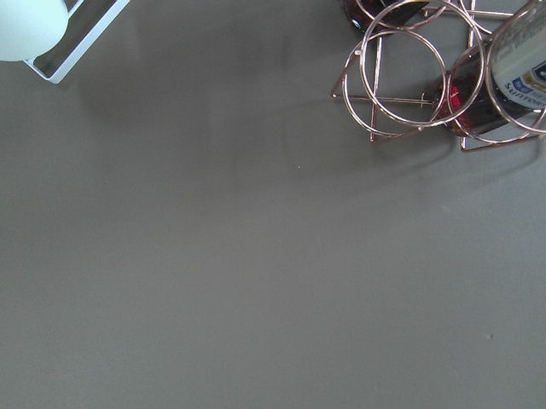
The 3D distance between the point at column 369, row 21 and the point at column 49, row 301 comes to 0.40 metres.
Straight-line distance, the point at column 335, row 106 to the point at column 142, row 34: 0.20 metres.
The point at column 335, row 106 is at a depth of 0.39 metres.
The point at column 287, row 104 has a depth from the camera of 0.38 metres.
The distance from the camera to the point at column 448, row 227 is 0.39 metres.
